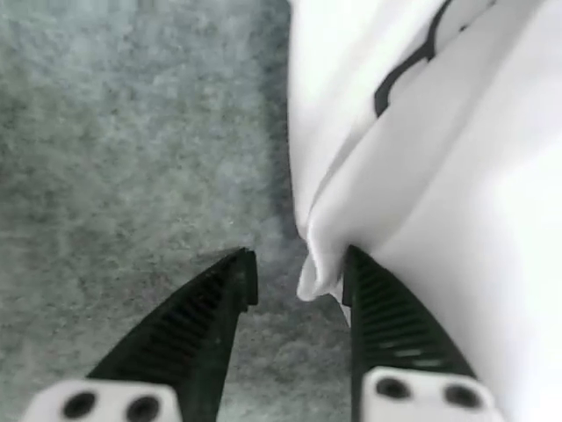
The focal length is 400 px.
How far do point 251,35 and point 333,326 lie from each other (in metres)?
0.10

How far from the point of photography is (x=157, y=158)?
11.4 cm

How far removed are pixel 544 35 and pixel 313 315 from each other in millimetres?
104

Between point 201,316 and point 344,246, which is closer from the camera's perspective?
point 201,316

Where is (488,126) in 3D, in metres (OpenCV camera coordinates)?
(0.054, -0.020, 0.103)

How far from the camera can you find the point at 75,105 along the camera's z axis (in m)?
0.11

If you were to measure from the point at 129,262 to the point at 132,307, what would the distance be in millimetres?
18

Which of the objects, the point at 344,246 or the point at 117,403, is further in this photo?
the point at 344,246

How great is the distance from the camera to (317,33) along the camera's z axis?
0.10 meters

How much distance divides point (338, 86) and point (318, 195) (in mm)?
30

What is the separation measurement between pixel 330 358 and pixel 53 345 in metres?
0.10

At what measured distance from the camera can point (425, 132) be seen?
0.356ft

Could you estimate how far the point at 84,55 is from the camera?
0.332 feet

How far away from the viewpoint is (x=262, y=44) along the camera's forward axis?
0.334 feet

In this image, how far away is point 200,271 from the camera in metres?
0.13

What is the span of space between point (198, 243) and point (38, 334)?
6.9 cm

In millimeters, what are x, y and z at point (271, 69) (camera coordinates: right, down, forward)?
(-1, -36, 105)

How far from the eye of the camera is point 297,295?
5.36 inches

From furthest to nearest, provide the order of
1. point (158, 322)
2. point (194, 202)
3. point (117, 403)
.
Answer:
point (194, 202)
point (158, 322)
point (117, 403)

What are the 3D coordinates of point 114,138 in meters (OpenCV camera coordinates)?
(-0.045, -0.019, 0.111)

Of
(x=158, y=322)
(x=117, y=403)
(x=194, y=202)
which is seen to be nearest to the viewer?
(x=117, y=403)

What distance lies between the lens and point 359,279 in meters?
0.11

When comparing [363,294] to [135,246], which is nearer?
[363,294]
